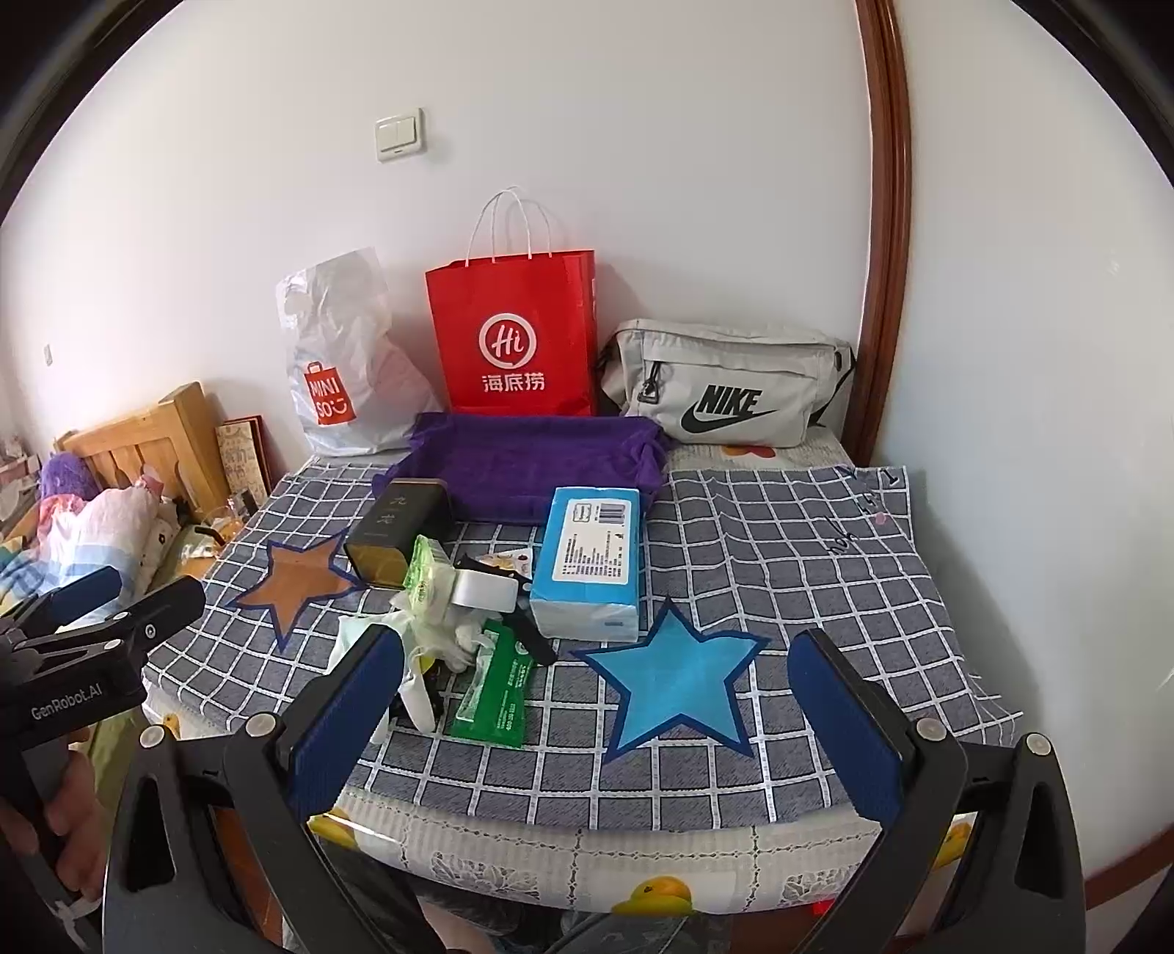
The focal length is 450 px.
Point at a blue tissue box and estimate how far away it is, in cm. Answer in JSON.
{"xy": [585, 594], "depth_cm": 36.4}
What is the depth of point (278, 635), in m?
0.380
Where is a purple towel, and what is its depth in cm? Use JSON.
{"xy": [503, 468], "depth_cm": 61.9}
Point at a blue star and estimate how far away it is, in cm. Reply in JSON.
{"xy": [679, 677], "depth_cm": 35.0}
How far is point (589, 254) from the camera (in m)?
0.590
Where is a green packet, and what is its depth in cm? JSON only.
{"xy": [491, 713], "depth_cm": 31.4}
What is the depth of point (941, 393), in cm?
51.8
